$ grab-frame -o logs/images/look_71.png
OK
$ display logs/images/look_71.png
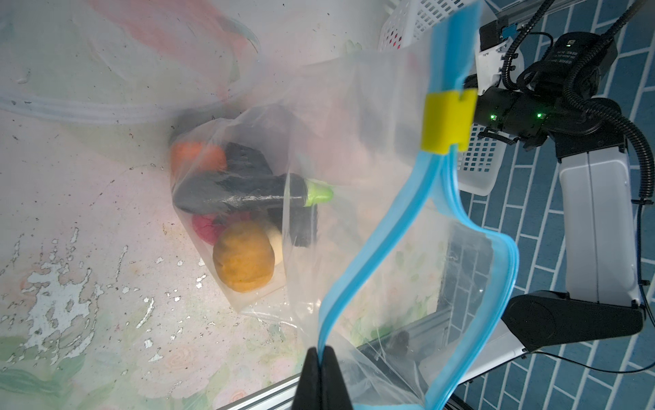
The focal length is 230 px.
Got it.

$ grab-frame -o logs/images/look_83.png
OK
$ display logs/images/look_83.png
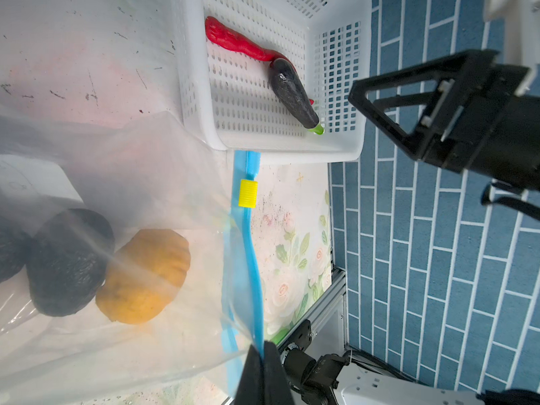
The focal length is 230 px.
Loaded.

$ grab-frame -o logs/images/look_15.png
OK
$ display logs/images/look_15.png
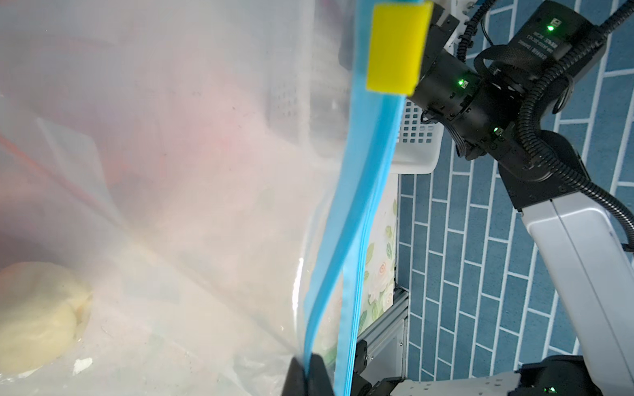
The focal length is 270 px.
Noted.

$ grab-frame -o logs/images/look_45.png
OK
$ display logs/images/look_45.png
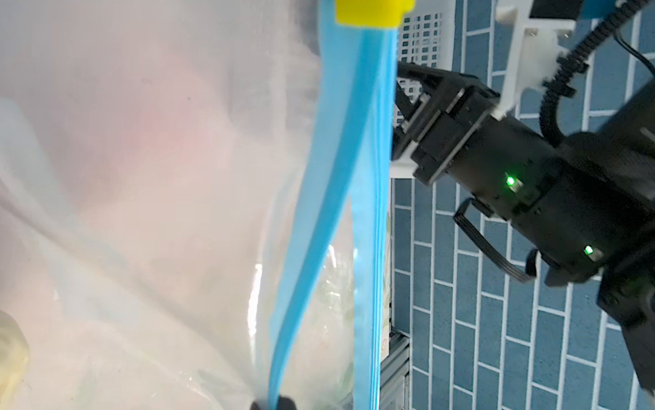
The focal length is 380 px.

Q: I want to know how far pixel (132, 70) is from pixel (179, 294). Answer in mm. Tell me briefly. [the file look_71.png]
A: Best guess: 256 millimeters.
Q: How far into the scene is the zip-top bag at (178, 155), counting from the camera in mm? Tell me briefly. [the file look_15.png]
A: About 283 millimeters from the camera.
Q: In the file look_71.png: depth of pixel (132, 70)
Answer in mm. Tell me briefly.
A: Estimated at 250 millimeters.
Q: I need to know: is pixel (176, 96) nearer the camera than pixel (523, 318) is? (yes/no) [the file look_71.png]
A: yes
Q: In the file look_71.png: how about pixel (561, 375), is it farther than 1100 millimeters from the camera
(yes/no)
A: no
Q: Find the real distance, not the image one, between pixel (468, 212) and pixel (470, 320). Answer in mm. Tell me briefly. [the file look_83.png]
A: I get 238 millimeters.
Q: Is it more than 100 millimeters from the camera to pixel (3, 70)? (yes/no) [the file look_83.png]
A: yes
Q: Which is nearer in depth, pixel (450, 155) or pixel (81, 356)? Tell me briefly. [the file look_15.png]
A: Should be pixel (81, 356).
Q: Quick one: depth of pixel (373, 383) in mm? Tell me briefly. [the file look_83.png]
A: Roughly 363 millimeters from the viewpoint.
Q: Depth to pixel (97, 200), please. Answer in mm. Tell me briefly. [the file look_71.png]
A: Close to 257 millimeters.
